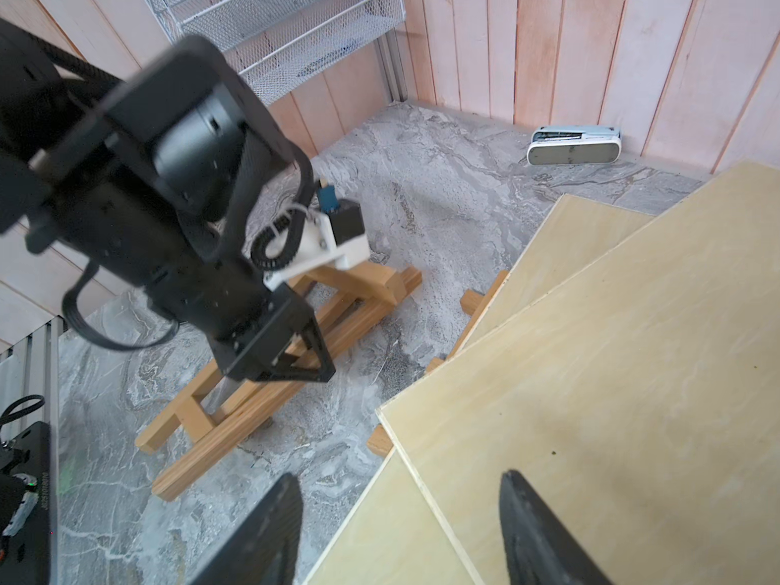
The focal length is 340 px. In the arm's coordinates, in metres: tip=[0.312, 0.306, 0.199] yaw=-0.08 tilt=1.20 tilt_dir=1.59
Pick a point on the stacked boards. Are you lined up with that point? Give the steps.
Stacked boards: pixel (670, 419)
Where the gripper would land, going straight down: (456, 549)
Error right in the picture ≈ 0.129 m
Error up in the picture ≈ 0.056 m
Picture right, in the arm's axes = (cos(yaw), sin(yaw)) = (cos(-0.08), sin(-0.08)) = (0.997, -0.080)
Picture up, in the arm's axes = (-sin(yaw), cos(yaw)) = (0.080, 0.997)
Move = error right · picture right + error up · picture up = 0.129 · (0.997, -0.080) + 0.056 · (0.080, 0.997) = (0.133, 0.046) m
Target = tip + move = (0.312, 0.306) + (0.133, 0.046) = (0.445, 0.352) m
Distance to move = √(0.133² + 0.046²) = 0.141 m
Lined up (within 0.02 m)? 0.141 ≥ 0.02, so no
